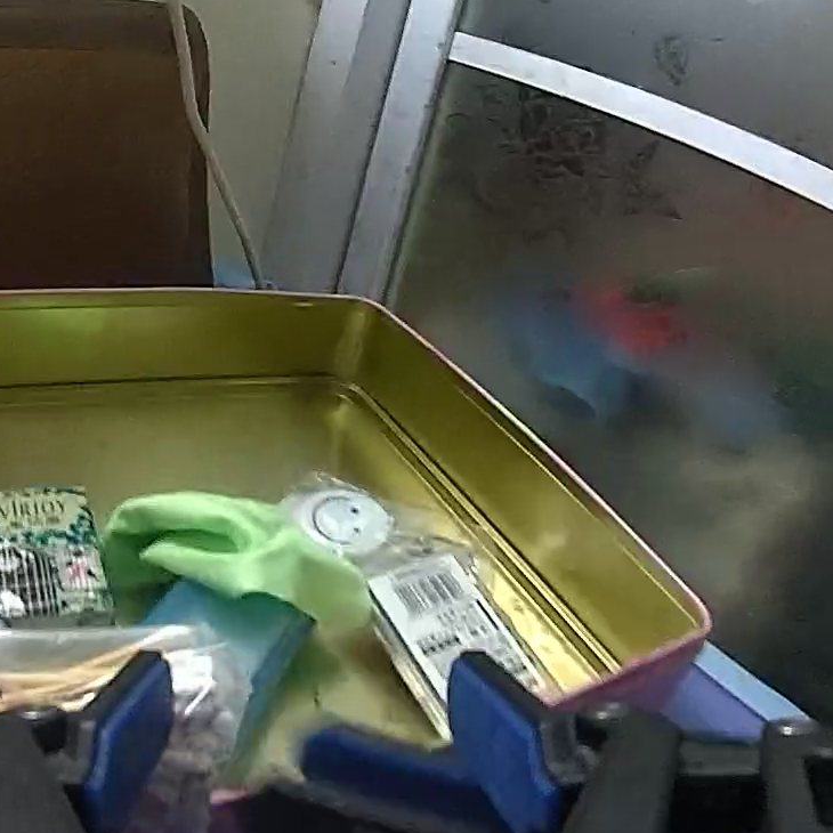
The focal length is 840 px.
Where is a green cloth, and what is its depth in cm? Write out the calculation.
Pixel: (236, 546)
Opposite edges: (104, 531), (363, 576)
Apparent size = sqrt((363 - 104)^2 + (576 - 531)^2) = 263 px
Actual size: about 10.4 cm
Distance from the camera = focal length * actual size / apparent size = 840 * 10.4 / 263 = 33.2 cm
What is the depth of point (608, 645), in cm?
35.0
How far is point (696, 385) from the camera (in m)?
0.53
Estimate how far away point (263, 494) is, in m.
0.44
